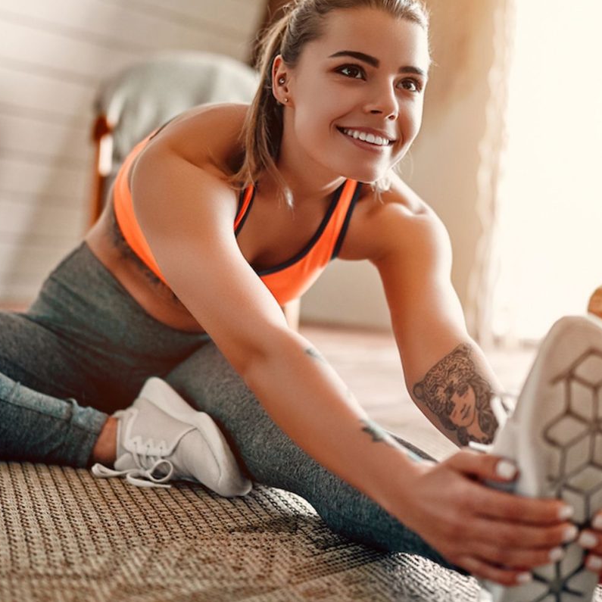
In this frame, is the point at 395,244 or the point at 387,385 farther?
the point at 387,385

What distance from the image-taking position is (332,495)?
0.91m

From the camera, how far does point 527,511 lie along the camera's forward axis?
2.06 feet

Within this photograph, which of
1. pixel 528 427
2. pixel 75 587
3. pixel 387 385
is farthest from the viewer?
pixel 387 385

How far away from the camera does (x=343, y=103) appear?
40.2 inches

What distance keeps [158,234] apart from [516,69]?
92.2 inches

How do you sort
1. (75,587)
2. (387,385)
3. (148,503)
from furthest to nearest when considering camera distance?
1. (387,385)
2. (148,503)
3. (75,587)

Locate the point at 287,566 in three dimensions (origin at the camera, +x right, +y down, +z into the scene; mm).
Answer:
(-13, 265, 848)

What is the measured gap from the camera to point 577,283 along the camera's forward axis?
9.60ft

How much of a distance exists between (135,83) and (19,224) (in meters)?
0.79

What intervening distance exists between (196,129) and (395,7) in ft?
1.01

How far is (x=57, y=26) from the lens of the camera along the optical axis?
2.90m

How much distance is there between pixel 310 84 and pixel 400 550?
575mm

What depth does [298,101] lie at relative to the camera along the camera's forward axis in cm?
109

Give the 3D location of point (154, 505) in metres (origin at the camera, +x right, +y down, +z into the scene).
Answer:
(-0.18, 0.25, 1.03)

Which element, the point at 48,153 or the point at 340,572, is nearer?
the point at 340,572

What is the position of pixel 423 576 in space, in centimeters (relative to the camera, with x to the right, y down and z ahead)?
(12, 27, 84)

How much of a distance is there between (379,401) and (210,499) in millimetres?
897

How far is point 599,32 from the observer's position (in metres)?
2.82

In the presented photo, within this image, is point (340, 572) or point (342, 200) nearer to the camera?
point (340, 572)

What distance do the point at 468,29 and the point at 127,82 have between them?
1.26 meters

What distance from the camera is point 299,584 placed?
31.5 inches

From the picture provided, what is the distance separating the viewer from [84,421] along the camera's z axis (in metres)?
1.19
